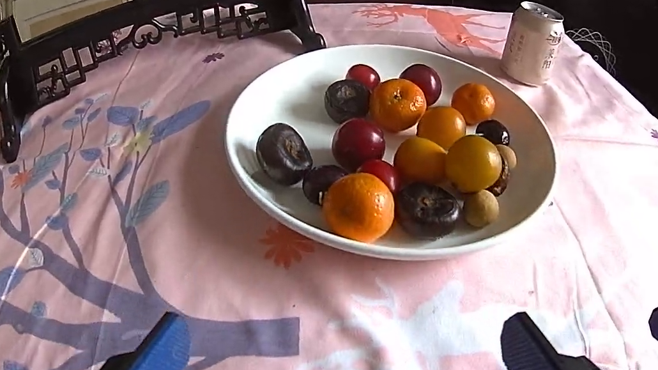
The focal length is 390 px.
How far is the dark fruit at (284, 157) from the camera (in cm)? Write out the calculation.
Real size ≈ 4.2 cm
Endpoints: (265, 129), (300, 180)
Size in the image = sqrt((300 - 265)^2 + (180 - 129)^2) = 62 px
Distance from the camera = focal length * real size / size in the image = 390 * 4.2 / 62 = 26.4 cm
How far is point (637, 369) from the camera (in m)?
0.18
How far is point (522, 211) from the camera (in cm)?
24.2
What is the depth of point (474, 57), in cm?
45.1
